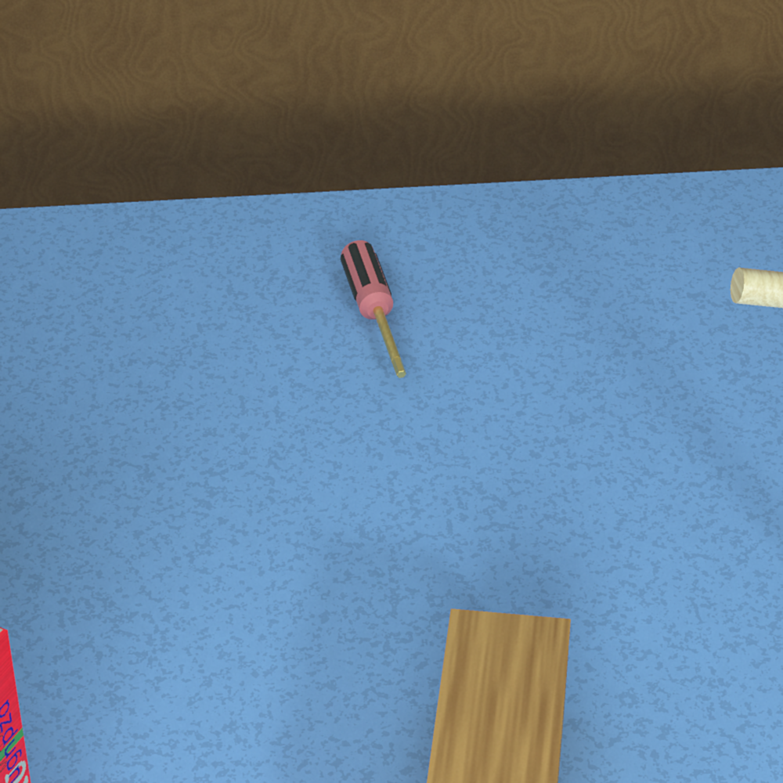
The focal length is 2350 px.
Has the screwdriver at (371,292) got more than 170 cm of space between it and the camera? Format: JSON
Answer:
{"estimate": false}
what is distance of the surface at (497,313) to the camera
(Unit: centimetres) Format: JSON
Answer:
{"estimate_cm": 108.1}
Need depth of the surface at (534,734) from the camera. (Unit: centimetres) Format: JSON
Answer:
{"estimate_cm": 82.1}
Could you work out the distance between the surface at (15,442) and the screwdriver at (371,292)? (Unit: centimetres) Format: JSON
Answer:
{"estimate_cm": 17.6}
